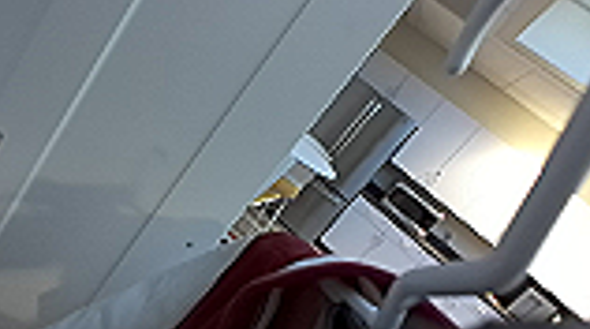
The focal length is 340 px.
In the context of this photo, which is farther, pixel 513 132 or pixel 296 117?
pixel 513 132

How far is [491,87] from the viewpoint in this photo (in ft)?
12.963

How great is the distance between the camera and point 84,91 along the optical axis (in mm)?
494

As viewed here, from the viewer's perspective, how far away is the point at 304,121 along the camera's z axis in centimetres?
48.6

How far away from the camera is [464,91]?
401.6 centimetres

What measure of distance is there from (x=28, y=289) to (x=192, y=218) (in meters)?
0.329

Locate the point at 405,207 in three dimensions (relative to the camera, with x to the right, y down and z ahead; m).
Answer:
(1.311, 0.514, 3.973)

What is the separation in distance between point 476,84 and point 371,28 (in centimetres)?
416.7

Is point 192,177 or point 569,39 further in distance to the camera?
point 569,39

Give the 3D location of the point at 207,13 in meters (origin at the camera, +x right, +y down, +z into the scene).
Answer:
(-0.119, -0.204, 0.459)

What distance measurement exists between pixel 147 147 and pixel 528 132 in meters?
4.375

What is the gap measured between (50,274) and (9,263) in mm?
71

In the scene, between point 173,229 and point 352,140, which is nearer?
point 173,229

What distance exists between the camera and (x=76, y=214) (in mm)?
534

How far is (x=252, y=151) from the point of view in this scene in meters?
0.500

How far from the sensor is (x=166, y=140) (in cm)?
50.1

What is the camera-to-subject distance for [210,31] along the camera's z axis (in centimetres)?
46.4
